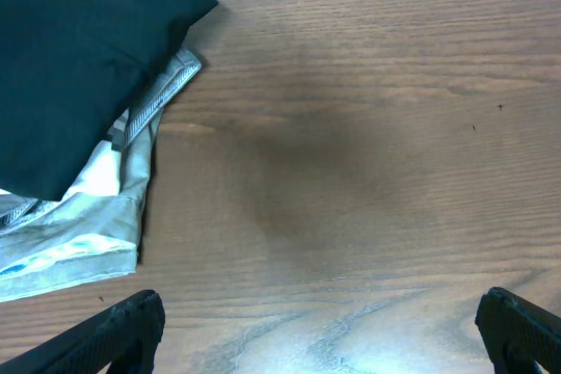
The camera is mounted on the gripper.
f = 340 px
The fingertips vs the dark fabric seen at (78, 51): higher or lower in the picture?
Lower
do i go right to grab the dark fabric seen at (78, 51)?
No
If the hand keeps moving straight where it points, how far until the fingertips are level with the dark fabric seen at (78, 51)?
0.190 metres
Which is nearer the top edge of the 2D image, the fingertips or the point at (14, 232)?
The point at (14, 232)
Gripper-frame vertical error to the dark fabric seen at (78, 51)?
0.054 metres up
